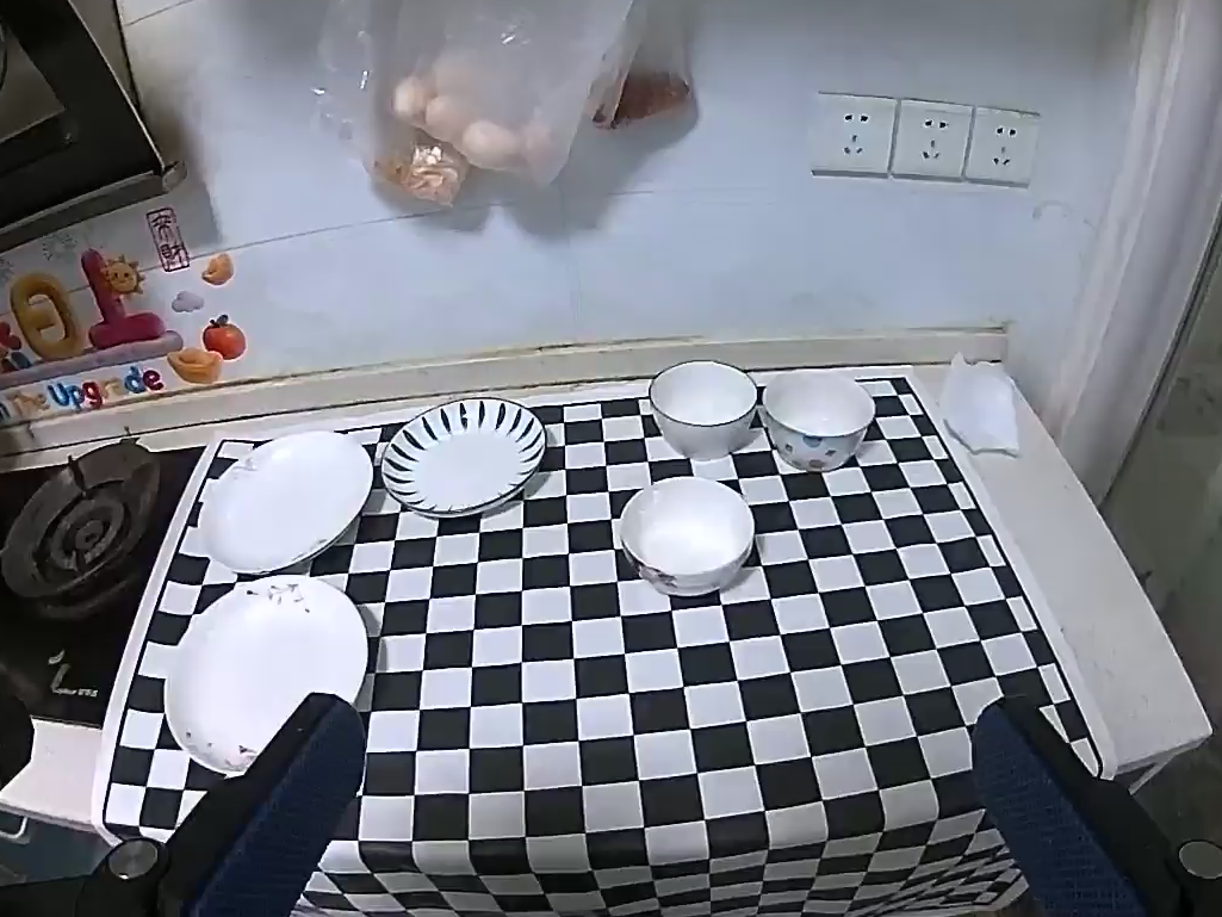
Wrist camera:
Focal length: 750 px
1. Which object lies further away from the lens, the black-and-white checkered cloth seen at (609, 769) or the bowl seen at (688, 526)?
bowl
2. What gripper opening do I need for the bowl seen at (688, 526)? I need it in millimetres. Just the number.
115
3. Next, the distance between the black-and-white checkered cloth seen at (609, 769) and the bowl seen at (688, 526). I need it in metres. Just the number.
0.24
